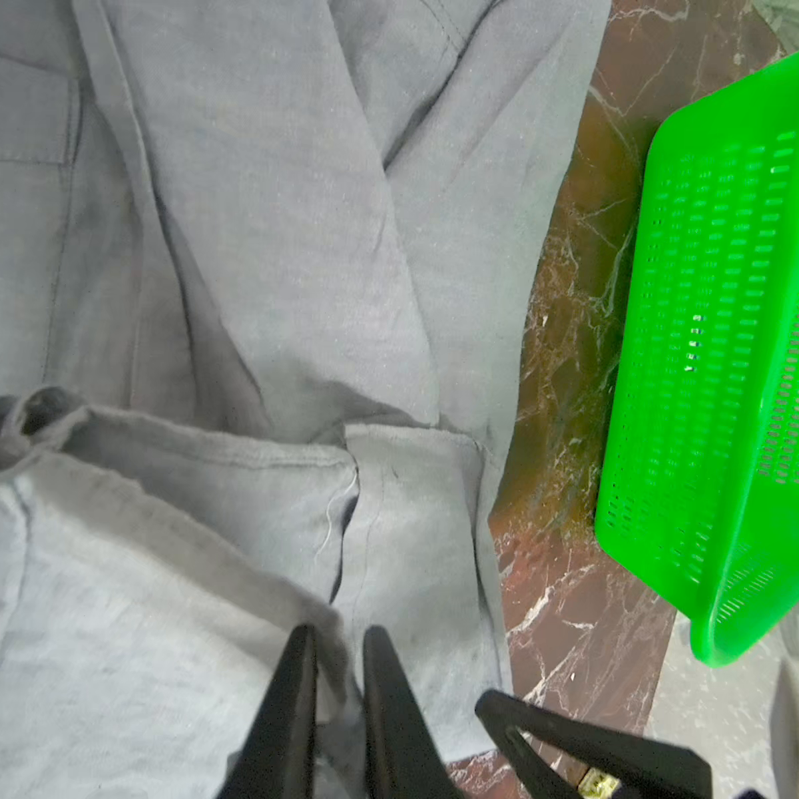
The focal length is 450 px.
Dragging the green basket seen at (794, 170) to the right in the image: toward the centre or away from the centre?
away from the centre
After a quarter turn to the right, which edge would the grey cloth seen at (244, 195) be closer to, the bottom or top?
top
